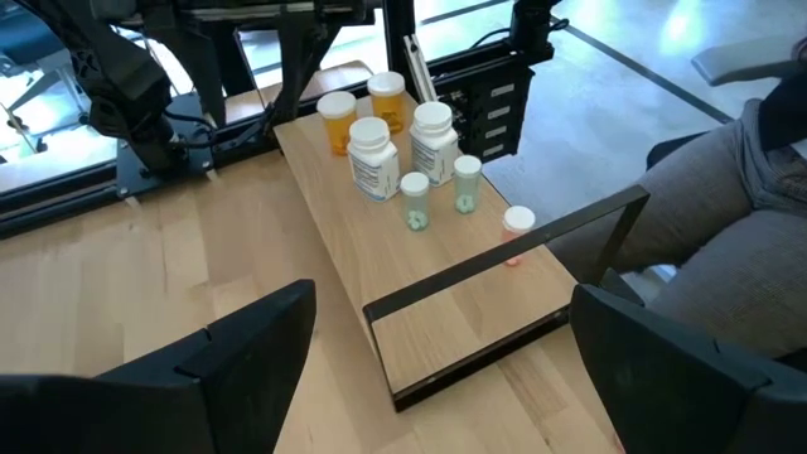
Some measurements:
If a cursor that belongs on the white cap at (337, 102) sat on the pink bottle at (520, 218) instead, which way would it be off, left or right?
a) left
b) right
b
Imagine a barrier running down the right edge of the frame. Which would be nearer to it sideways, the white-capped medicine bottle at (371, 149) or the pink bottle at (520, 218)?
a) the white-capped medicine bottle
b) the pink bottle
b
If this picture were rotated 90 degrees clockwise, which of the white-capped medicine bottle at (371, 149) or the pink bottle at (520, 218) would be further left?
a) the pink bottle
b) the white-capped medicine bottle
a
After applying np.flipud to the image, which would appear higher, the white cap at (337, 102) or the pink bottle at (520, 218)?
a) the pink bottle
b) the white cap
a
